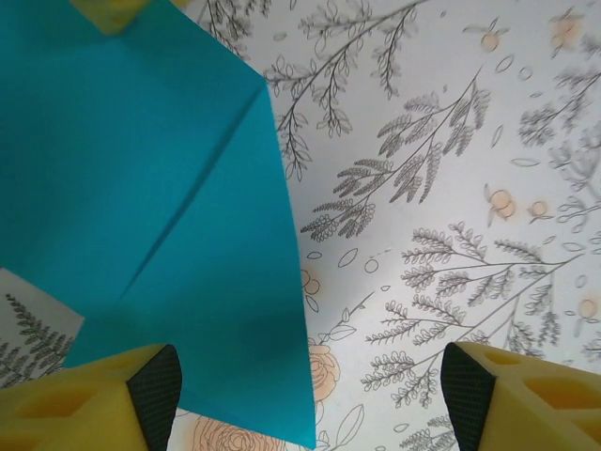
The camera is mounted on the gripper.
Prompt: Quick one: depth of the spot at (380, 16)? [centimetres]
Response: 16.3 cm

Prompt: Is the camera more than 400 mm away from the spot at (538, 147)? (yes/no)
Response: No

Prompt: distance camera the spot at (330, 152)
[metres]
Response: 0.161 m

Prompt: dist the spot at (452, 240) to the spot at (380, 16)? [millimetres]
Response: 106 mm

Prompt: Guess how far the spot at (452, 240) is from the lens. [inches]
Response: 6.6 in

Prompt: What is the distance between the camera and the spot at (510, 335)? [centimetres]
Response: 17.2 cm

